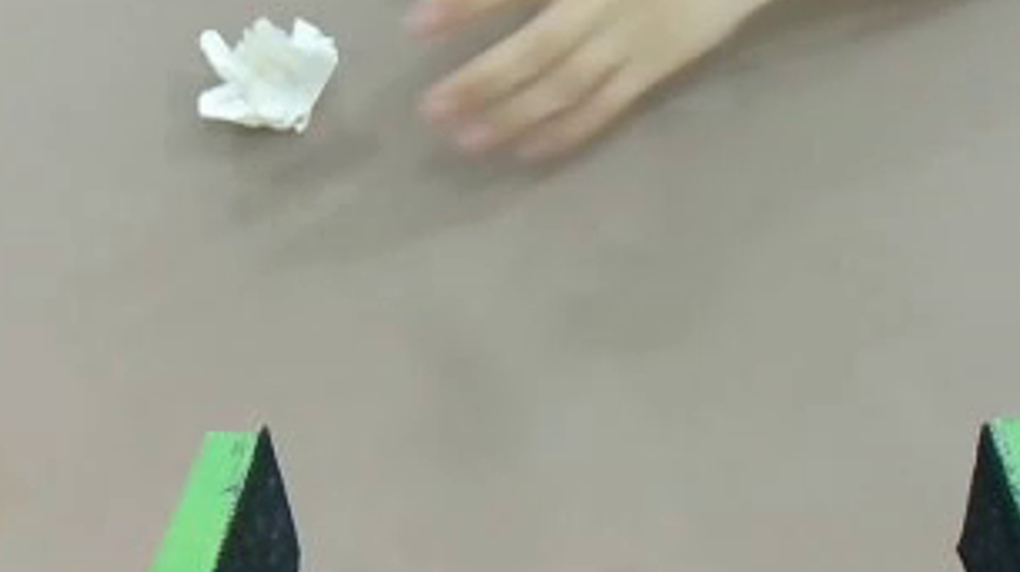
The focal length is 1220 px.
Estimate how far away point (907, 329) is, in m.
0.534
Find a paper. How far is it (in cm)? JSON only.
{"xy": [279, 75], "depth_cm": 51.8}
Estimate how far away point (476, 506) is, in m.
0.468
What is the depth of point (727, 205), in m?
0.547
